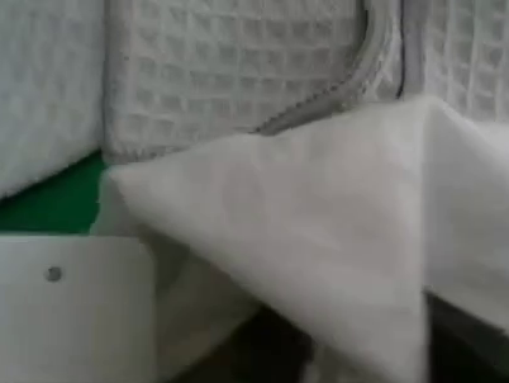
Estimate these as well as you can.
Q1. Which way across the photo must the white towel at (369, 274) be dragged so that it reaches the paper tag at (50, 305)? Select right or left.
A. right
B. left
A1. B.

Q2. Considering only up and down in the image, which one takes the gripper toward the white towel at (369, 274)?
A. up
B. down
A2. A.

